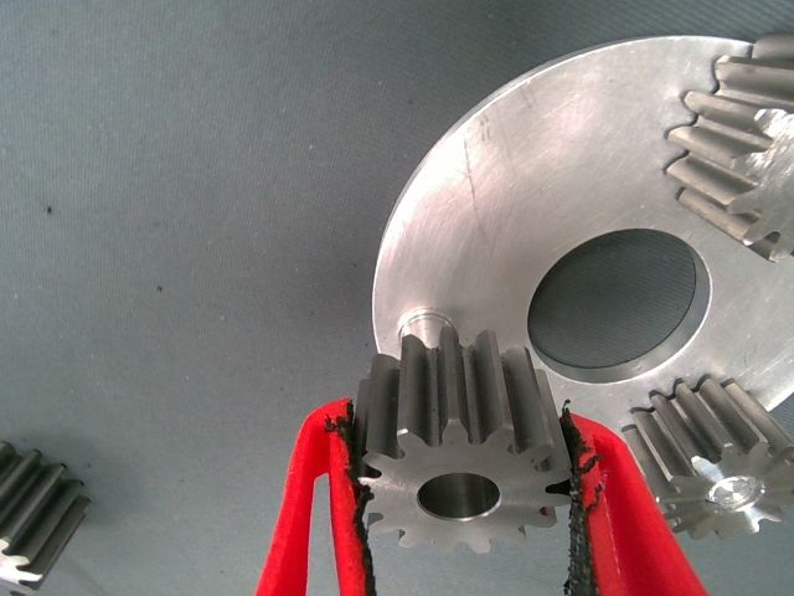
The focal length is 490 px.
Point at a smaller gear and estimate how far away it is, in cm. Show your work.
Pixel: (715, 456)
Edge pixels: (680, 382), (756, 530)
Size in pixels = sqrt((756 - 680)^2 + (530 - 382)^2) = 166 px
Actual size ≈ 4.7 cm
Depth = focal length * actual size / size in pixels = 490 * 4.7 / 166 = 13.9 cm
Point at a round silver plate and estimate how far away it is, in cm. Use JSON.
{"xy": [552, 167], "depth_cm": 11.7}
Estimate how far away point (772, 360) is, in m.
0.14
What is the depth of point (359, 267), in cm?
13.8
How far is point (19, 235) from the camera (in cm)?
13.0
